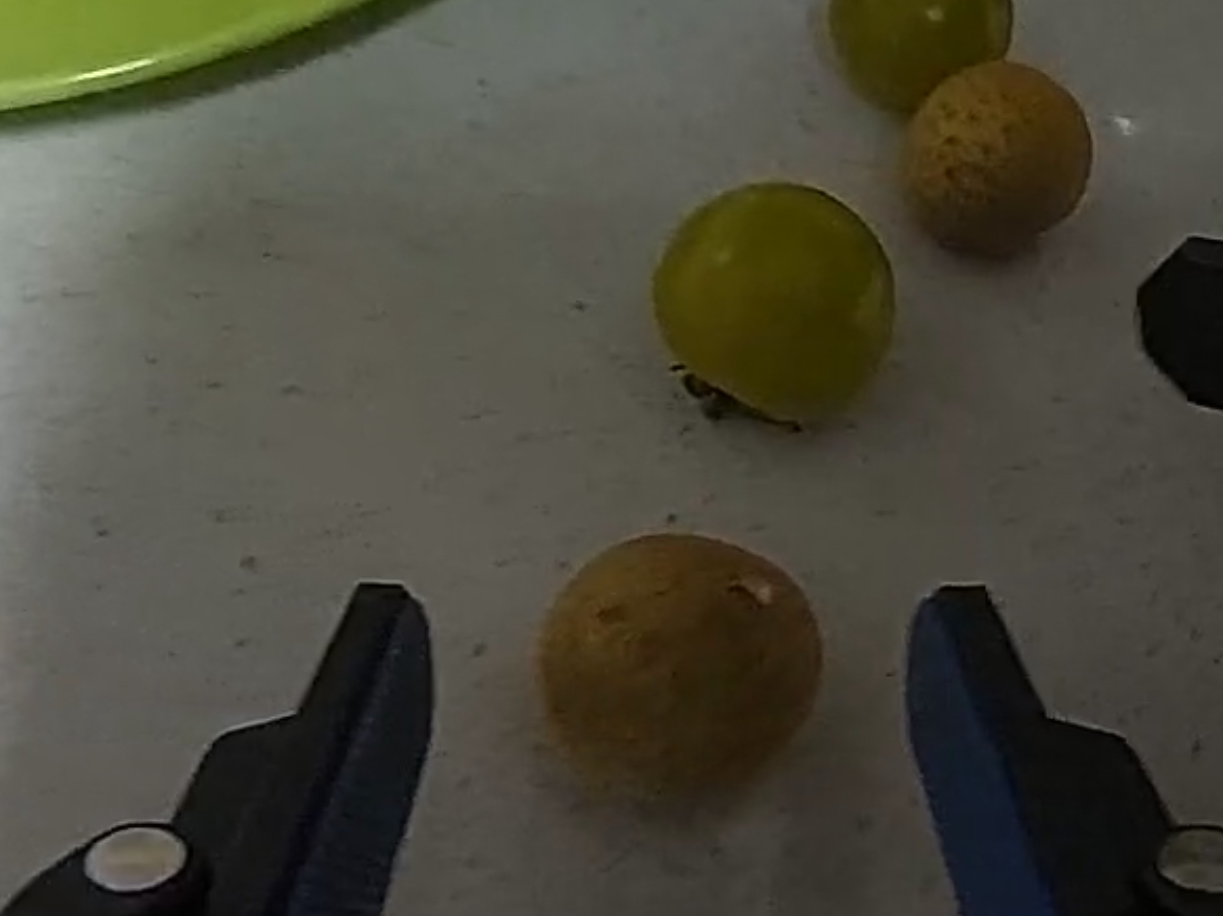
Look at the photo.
A crop window starts centred on the image; to bring it closer to the brown fruit at <1003, 137>, should it slide left or right? Answer: Right.
Which way in the image would the brown fruit at <1003, 137> need to slide to cover the green fruit at <770, 288>, left or right? Answer: Left.
